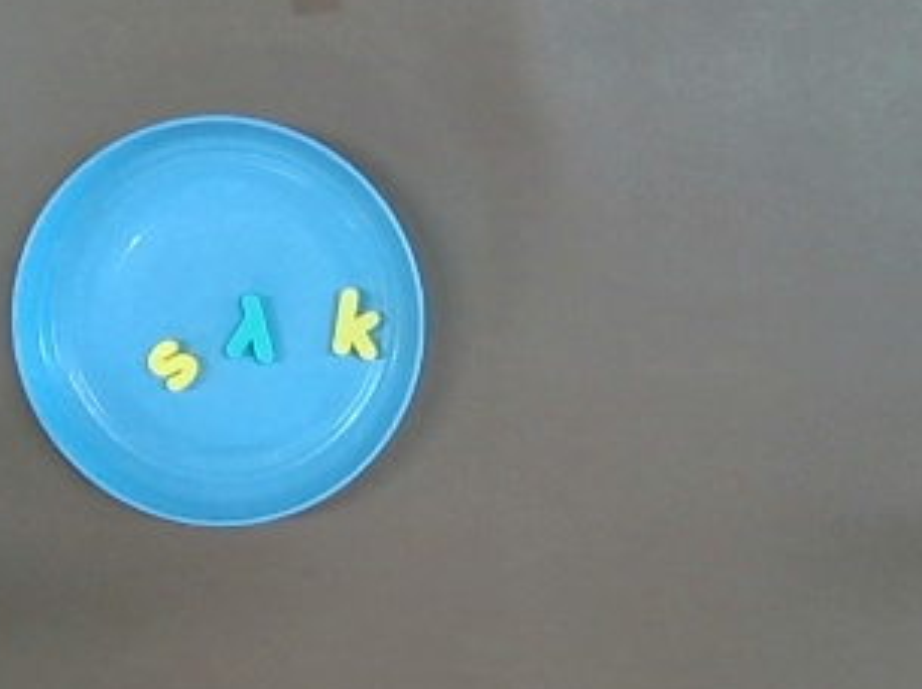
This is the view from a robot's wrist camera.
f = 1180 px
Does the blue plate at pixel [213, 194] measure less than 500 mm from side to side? yes
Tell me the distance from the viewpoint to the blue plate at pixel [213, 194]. I'd estimate 0.570 m.
